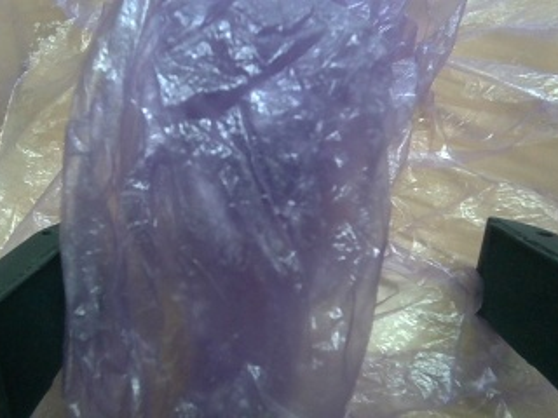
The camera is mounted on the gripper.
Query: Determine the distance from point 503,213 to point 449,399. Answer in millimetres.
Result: Around 45 mm, point to point.
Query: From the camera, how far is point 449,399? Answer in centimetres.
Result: The camera is 8.0 cm from point 449,399.
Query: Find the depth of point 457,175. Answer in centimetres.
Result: It's 9.6 cm away.
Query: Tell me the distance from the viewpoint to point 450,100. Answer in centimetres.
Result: 10.5 cm or so.
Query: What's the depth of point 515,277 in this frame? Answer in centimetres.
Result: The camera is 7.9 cm from point 515,277.
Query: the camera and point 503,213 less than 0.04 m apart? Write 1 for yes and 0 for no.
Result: 0
